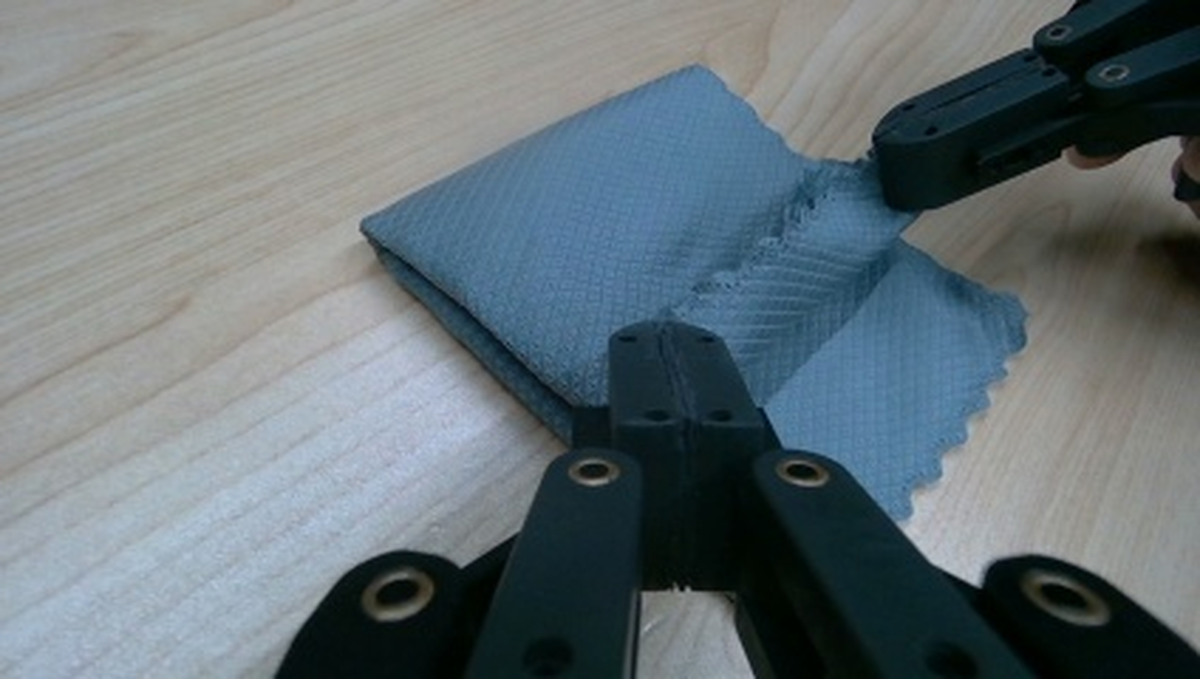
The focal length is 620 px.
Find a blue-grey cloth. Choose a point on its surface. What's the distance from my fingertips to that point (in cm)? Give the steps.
Where the fingertips would meet: pixel (652, 380), depth ≈ 11.4 cm
Blue-grey cloth: pixel (652, 213), depth ≈ 14.0 cm
Forward = object depth − fingertip depth = 14.0 − 11.4 = 2.6 cm
Right of the fingertips ≈ 0.2 cm
Down from the fingertips ≈ -3.6 cm
Distance = √(forward² + right² + down²) = √(2.6² + 0.2² + (-3.6)²) = 4.4 cm
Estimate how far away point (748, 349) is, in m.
0.126
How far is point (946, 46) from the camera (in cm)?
26.6
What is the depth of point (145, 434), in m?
0.114
